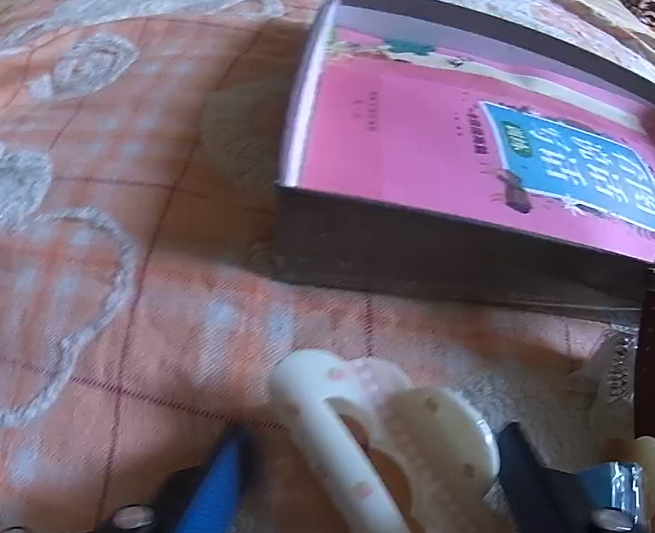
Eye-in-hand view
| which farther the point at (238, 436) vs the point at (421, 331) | the point at (421, 331) |
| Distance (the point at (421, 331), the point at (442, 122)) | 126 mm |
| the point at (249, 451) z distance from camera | 107 mm |
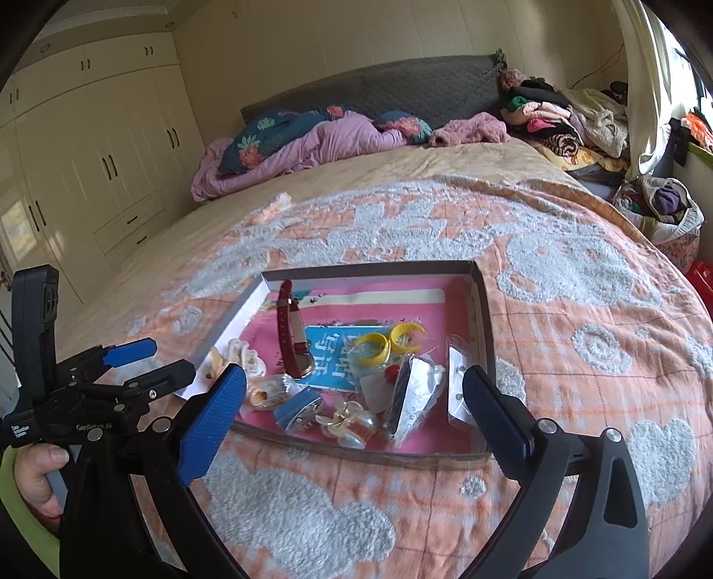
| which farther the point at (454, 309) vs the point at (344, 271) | the point at (344, 271) |
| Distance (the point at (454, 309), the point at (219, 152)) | 1777 mm |
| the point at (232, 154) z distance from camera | 1296 mm |
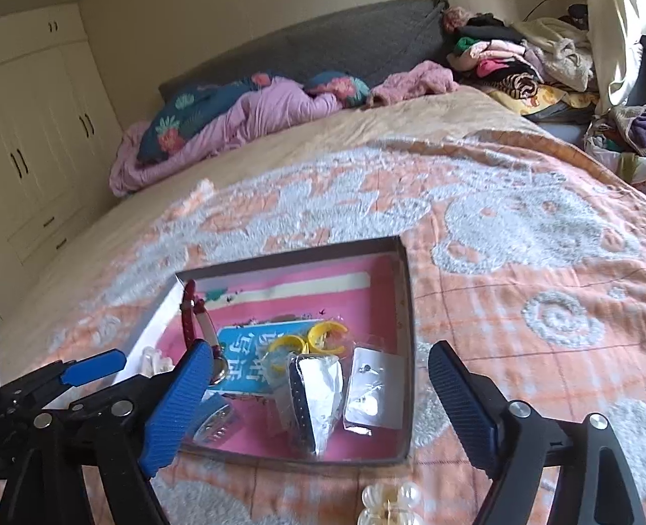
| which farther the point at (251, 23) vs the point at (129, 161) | the point at (251, 23) |
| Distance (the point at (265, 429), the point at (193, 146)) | 1506 mm |
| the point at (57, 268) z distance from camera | 896 mm |
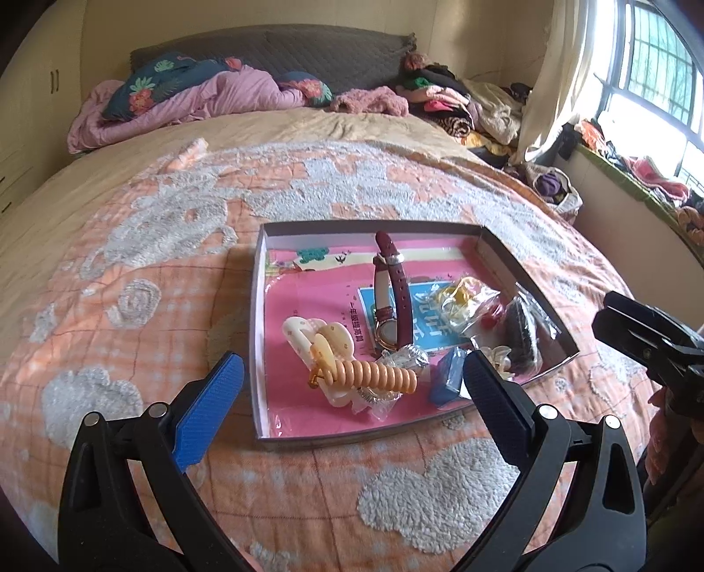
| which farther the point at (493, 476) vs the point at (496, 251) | the point at (496, 251) |
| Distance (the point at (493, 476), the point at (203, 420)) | 214 mm |
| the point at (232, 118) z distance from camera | 972 mm |
